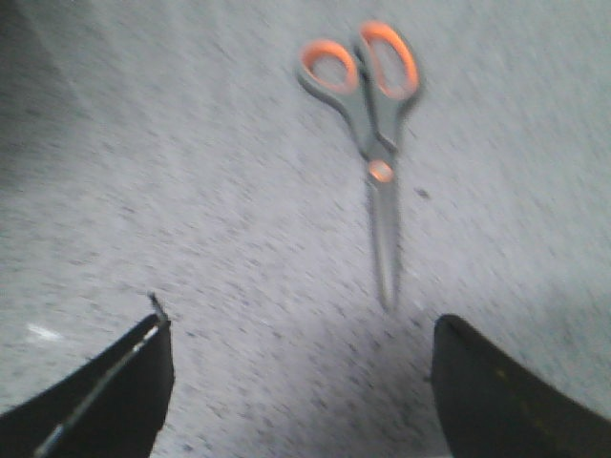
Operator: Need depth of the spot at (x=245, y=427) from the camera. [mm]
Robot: roughly 213 mm
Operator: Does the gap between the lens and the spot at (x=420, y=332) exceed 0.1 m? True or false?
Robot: true
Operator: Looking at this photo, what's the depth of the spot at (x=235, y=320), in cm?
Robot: roughly 23.4 cm
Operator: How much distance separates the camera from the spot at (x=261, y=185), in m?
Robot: roughly 0.269 m
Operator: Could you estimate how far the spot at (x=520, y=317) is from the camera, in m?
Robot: roughly 0.235 m
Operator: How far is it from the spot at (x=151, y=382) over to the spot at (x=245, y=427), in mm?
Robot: roughly 128 mm
